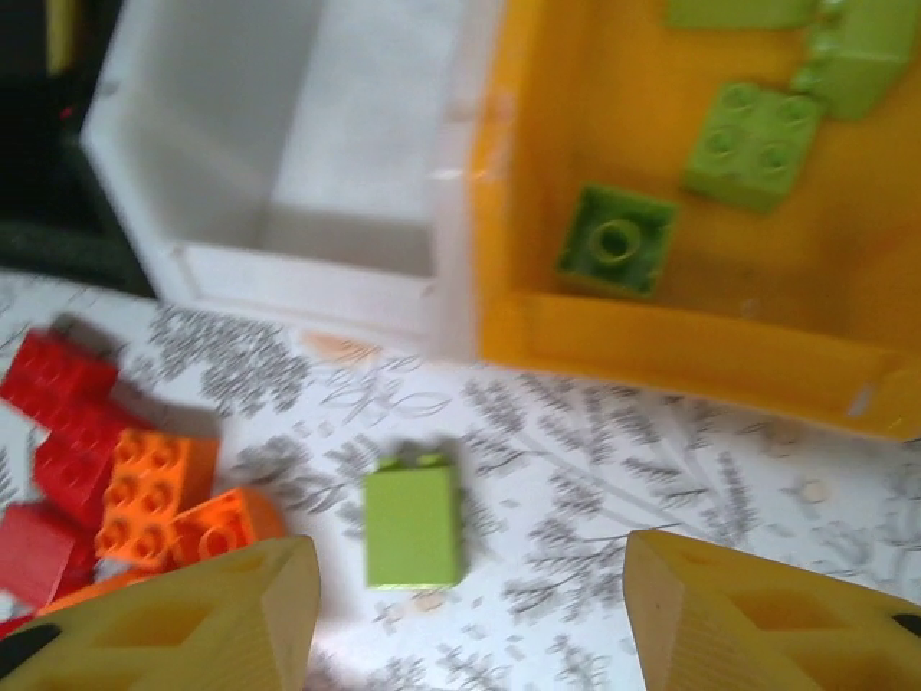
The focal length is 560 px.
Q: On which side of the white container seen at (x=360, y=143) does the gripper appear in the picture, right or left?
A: right
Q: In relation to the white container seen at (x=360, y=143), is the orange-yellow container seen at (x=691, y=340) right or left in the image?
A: right
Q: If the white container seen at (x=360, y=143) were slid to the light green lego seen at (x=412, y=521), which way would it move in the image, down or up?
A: down
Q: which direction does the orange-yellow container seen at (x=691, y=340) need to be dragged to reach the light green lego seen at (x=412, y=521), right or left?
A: left
